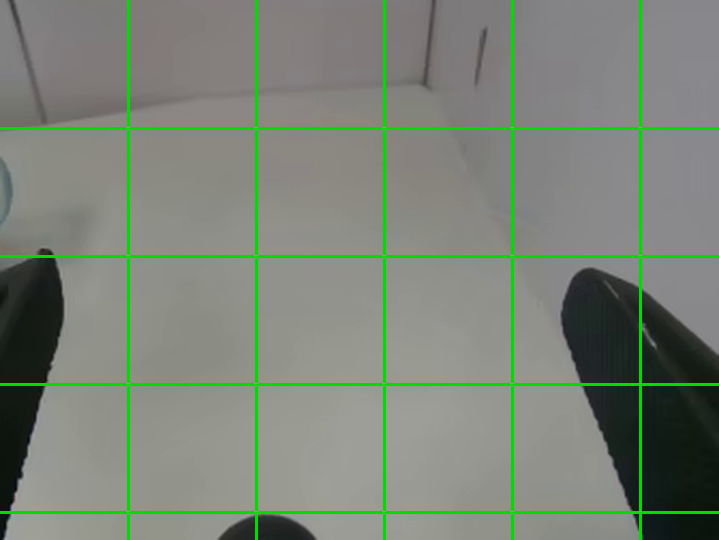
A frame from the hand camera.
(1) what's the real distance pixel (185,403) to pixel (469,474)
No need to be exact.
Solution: Around 0.17 m.
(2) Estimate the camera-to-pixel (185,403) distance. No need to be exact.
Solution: Around 0.41 m.
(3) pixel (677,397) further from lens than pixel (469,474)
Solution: Nope.
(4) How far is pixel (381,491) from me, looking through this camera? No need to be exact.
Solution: Around 0.37 m.
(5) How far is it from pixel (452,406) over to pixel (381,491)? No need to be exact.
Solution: Around 0.07 m.
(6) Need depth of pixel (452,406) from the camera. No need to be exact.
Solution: Around 0.42 m.
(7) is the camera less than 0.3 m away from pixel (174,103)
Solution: Nope.
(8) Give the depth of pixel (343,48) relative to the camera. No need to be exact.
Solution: Around 0.72 m.
